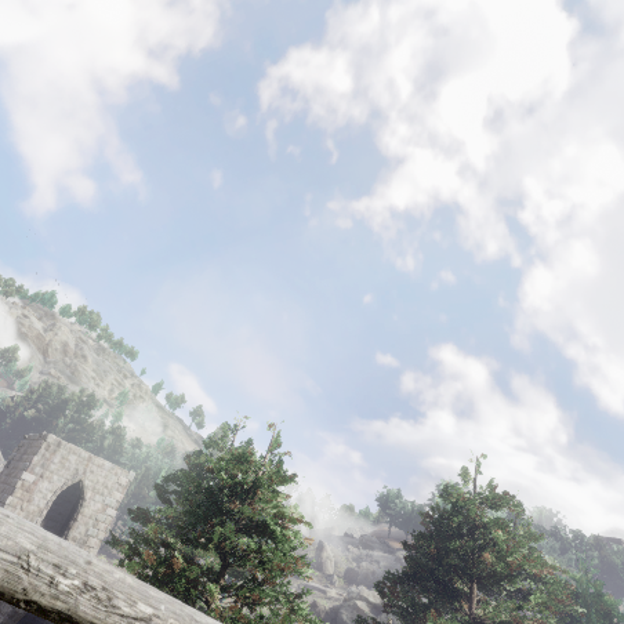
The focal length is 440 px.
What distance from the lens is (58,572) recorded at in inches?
133

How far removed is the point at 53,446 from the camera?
2556 centimetres

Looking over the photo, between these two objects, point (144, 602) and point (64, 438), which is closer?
point (144, 602)

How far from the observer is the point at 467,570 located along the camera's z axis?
1784cm

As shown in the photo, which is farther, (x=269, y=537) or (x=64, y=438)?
(x=64, y=438)

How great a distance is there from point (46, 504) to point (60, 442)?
3159 millimetres

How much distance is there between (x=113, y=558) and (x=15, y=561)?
2527 inches

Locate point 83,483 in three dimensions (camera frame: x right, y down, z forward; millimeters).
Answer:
(-13467, 9876, 26458)

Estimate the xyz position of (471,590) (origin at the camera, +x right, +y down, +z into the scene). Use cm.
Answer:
(588, 1030, 1827)

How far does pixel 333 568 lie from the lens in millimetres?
74542

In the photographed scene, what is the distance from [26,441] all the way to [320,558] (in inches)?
2289

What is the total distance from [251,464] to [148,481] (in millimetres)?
59004

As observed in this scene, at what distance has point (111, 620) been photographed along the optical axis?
356 cm

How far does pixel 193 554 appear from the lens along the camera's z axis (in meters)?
19.4

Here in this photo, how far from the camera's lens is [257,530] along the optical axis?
41.5ft

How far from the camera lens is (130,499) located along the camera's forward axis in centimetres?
6408

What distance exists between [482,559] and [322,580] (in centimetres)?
6075

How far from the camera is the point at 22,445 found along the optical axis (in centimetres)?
2746

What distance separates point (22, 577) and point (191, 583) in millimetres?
9522

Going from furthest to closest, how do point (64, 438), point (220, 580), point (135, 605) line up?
point (64, 438), point (220, 580), point (135, 605)

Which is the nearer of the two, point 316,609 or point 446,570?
point 446,570

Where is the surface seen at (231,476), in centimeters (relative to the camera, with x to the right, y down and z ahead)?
(-233, 454, 1291)

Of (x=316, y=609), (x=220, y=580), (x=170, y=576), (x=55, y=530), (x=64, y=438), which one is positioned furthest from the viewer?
(x=64, y=438)
